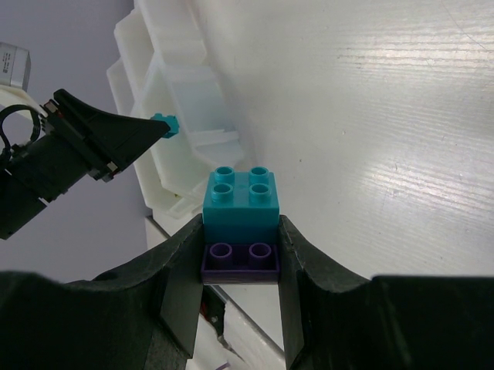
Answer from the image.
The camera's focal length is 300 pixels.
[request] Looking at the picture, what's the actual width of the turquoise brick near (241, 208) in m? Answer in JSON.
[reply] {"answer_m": 0.030}
